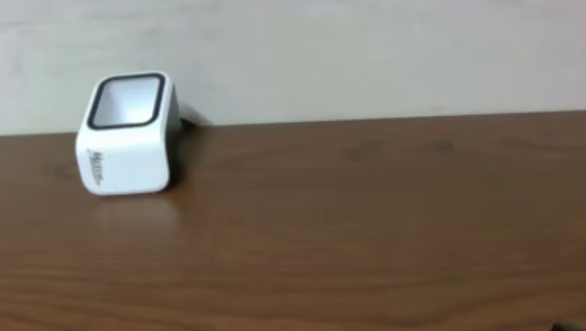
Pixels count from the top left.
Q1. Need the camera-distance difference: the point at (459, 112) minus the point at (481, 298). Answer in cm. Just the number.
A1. 24.1

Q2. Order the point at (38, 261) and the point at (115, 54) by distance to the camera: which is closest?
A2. point at (38, 261)

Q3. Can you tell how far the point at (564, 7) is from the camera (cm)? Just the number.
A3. 51.7

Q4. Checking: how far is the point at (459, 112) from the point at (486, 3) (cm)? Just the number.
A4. 11.5

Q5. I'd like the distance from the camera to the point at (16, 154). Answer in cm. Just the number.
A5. 59.5

